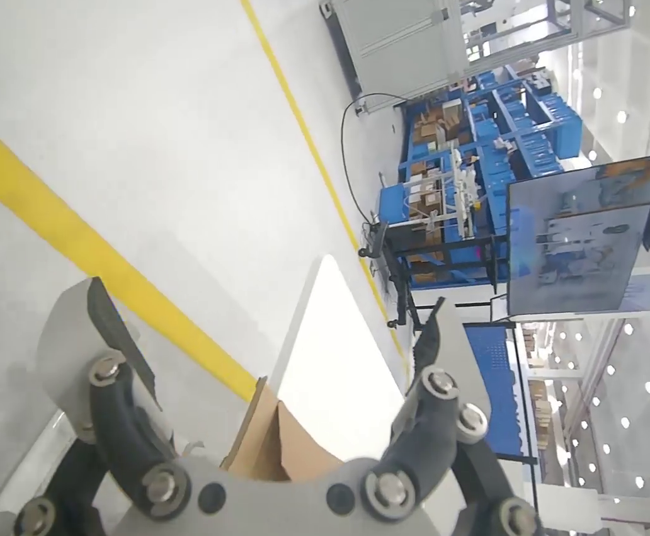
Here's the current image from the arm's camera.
Input: Give the depth of the spot at (443, 225) relative to the camera. No need to be exact.
Output: 3.0 metres
Input: the depth at the spot at (596, 189)? No need to be exact.
Output: 2.0 metres
Input: When you look at this photo, can you tell me which of the two, the carton seen at (266, 446) or the spot at (582, 211), is positioned farther away from the camera that took it?
Output: The spot at (582, 211)
